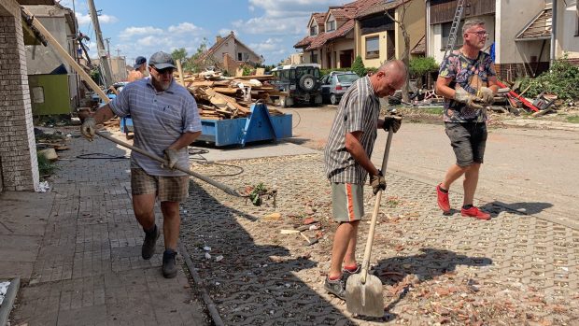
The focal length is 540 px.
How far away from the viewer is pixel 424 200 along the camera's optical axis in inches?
271

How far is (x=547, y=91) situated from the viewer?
63.3ft

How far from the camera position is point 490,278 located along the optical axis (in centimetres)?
424

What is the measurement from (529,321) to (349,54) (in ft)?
132

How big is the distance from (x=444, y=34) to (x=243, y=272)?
2733 centimetres

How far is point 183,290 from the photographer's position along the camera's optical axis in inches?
165

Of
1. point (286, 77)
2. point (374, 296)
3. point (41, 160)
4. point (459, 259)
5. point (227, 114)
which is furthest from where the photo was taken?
point (286, 77)

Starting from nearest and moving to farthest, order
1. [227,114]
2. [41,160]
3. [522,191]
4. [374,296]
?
[374,296] → [522,191] → [41,160] → [227,114]

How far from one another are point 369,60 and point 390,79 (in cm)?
3450

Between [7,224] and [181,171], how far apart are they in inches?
103

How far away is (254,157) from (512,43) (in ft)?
57.6

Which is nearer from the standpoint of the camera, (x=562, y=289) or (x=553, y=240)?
(x=562, y=289)

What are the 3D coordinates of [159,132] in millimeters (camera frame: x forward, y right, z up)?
(4398, -1058, 250)

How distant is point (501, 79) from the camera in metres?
23.9

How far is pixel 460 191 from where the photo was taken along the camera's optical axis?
7332 millimetres

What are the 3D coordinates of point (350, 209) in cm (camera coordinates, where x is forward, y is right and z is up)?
(387, 44, -33)

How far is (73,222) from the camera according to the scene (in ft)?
20.1

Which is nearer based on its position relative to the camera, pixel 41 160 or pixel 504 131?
pixel 41 160

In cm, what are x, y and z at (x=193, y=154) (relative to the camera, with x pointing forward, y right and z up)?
(1196, -211, 19)

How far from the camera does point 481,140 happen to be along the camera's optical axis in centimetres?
575

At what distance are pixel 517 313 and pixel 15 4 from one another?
283 inches

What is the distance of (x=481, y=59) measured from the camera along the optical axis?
5695mm
